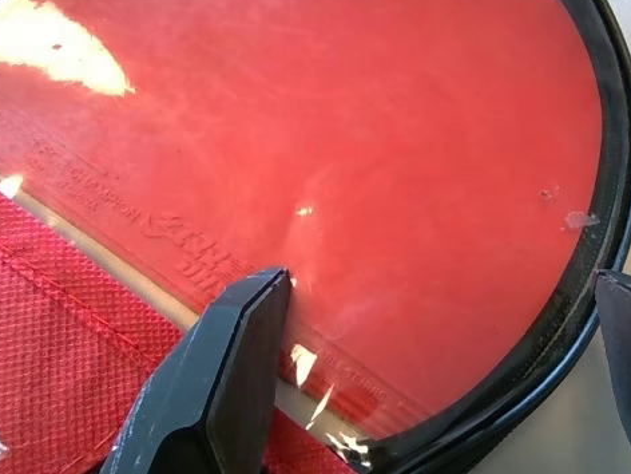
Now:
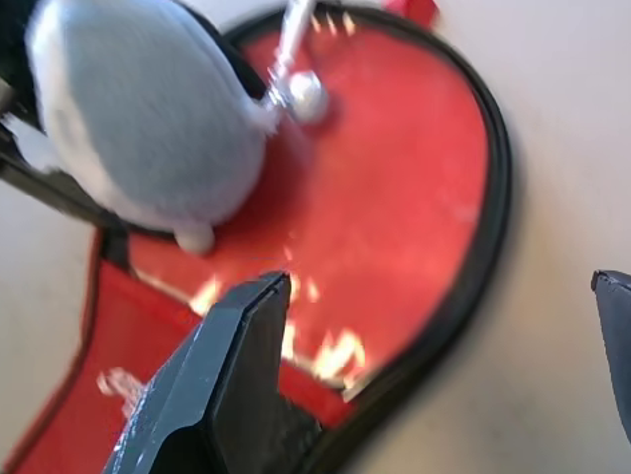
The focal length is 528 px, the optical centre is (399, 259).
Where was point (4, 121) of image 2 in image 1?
out of view
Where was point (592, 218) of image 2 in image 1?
out of view
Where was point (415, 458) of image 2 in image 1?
out of view
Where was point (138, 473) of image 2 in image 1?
on the gripper
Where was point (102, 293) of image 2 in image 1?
out of view
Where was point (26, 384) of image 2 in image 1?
out of view
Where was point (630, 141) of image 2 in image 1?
out of view
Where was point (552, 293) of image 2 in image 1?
out of view
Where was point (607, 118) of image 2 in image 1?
out of view
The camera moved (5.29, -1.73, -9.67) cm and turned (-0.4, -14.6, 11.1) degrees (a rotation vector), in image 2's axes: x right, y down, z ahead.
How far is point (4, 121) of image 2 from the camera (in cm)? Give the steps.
Same point in image 1: out of view, so can't triangulate
Depth by eye ≈ 21.7 cm
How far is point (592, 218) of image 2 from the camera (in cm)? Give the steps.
Same point in image 1: out of view, so can't triangulate
Depth by eye ≈ 21.9 cm
